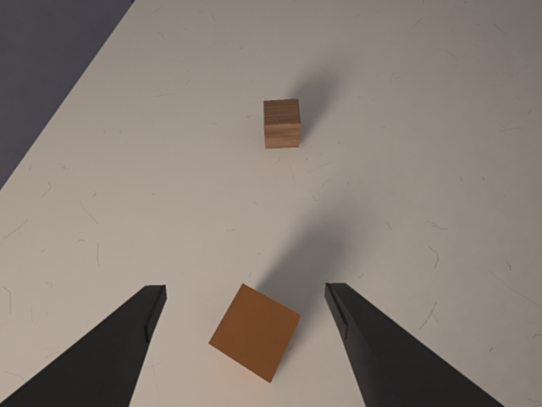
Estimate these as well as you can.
Estimate the distance between the camera and the spot at pixel [288, 372]. Answer in centimetres. No need to be exact.
About 21 centimeters

From the viewpoint of this shot, is the block near [256, 331] under 9 centimeters away?
No

I need to know which of the spot at pixel [45, 177] and the spot at pixel [193, 30] is farther from the camera.
The spot at pixel [193, 30]

How far is the block near [256, 331] located from the spot at pixel [420, 324]? Answer in centimetres. No need to be exact.
About 12 centimeters

Which would the camera see as farther away: the spot at pixel [240, 194] or the spot at pixel [264, 48]?
The spot at pixel [264, 48]

Please report the distance between the lens and the spot at pixel [420, 324]. Answer in centimetres. No need to be exact.
About 23 centimeters

